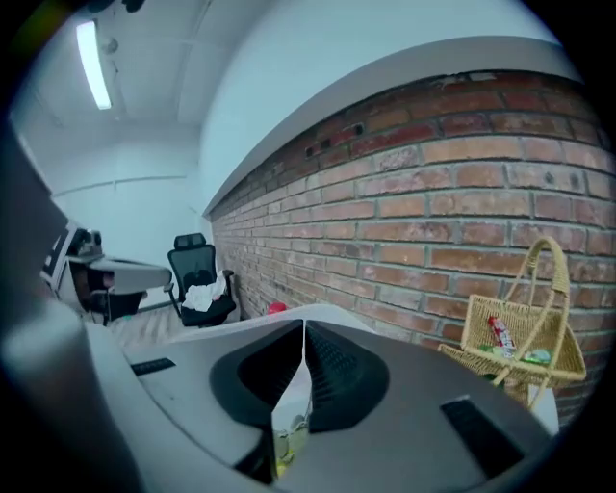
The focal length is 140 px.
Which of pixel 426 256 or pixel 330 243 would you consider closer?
pixel 426 256

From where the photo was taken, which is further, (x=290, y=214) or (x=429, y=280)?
(x=290, y=214)

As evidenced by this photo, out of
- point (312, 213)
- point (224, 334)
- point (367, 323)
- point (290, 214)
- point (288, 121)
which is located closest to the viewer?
point (224, 334)

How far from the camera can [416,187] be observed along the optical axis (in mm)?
261

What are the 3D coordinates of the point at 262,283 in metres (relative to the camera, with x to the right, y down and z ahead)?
(-0.298, 0.246, 0.896)

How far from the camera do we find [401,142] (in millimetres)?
257

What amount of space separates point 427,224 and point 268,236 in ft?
2.194

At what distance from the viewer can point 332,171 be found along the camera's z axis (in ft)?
1.334

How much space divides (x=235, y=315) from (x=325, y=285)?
1.334 metres

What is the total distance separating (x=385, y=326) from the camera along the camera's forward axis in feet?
1.166

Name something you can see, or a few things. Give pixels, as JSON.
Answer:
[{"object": "flowers", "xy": [290, 434]}]

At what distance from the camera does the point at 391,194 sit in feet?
0.996

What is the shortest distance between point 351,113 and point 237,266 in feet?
4.404

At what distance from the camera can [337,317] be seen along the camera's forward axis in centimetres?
19.6

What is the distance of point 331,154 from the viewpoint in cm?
39.6

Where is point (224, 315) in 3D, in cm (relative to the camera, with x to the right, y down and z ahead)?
(-71.8, 60.0, 107.4)

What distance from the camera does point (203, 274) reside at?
4.230ft

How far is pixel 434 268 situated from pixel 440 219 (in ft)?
0.351
